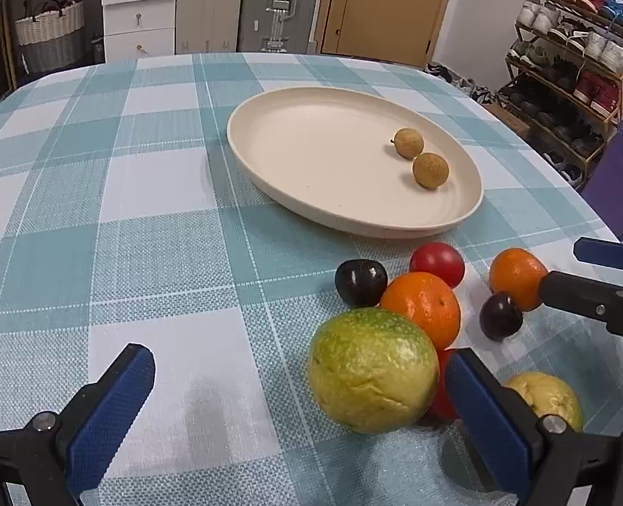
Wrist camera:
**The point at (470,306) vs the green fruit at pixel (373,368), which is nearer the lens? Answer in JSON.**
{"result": "green fruit at pixel (373,368)"}

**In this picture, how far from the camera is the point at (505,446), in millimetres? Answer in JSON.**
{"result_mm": 68}

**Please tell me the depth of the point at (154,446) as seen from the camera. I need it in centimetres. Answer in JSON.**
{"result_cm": 13.0}

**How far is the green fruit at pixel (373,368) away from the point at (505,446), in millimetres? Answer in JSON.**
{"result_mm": 62}

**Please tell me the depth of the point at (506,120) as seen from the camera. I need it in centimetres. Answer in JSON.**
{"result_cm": 163.9}

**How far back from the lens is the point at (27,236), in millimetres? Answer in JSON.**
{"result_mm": 192}

